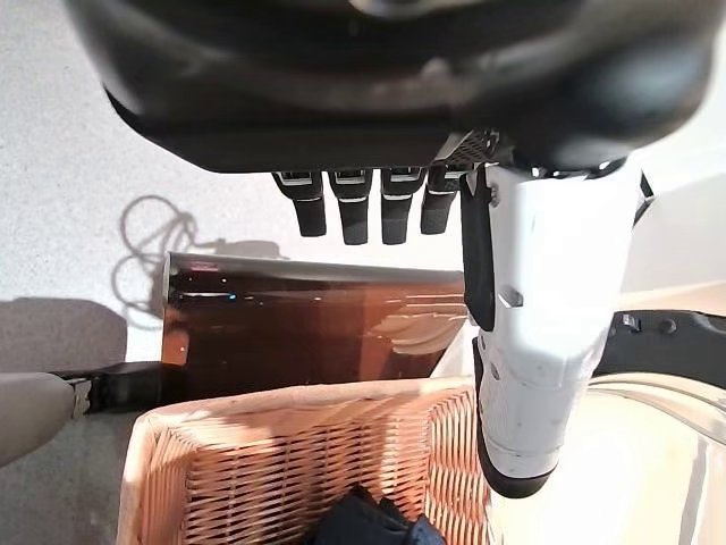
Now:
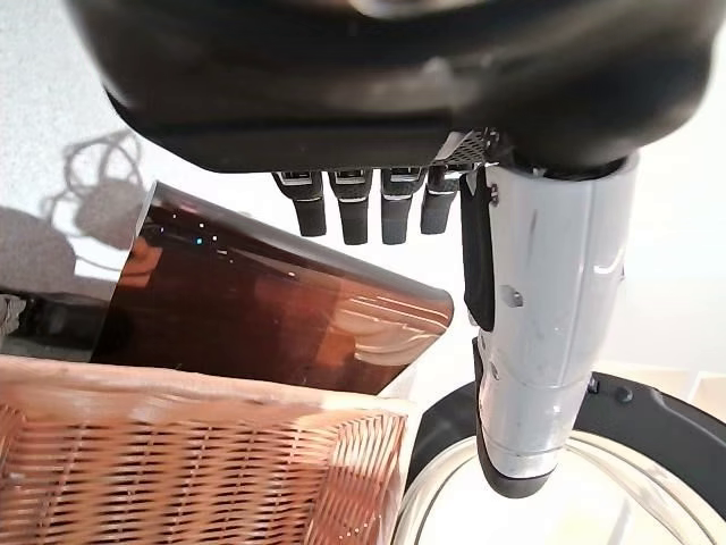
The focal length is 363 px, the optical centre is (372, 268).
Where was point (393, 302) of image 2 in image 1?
[418, 297]
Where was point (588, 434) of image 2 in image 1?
[639, 373]
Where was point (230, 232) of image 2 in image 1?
[251, 278]
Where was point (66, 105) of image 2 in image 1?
[74, 194]
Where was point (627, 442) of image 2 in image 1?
[684, 373]
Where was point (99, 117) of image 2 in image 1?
[106, 196]
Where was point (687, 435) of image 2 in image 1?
out of view
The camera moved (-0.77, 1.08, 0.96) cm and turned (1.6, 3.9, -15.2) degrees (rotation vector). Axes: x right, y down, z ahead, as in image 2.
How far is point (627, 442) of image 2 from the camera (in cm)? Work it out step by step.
Same point in image 1: (684, 373)
Lens distortion: small
Corrected for the turn = (684, 373) rotated by (-1.6, -3.9, 15.2) degrees = (609, 451)
Parallax in x = 609 - 627 = -18 px
Pixels from centre = 609 - 372 = 237 px
Depth = (focal length * move right - pixels from centre * move ahead) / parallax = (363 * (-0.77) - 237 * 0.96) / (-18) = (-279.51 - 227.52) / (-18) = -507.03 / (-18) = 28.2 cm
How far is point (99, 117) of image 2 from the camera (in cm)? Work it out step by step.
Same point in image 1: (106, 196)
Lens distortion: small
Corrected for the turn = (106, 196) rotated by (-1.6, -3.9, 15.2) degrees = (97, 130)
Parallax in y = 130 - 117 = 13 px
Pixels from centre = 130 - 268 = -138 px
Depth = (focal length * move down - pixels from centre * move ahead) / parallax = (363 * 1.08 - (-138) * 0.96) / 13 = (392.04 - (-132.48)) / 13 = 524.52 / 13 = 40.3 cm
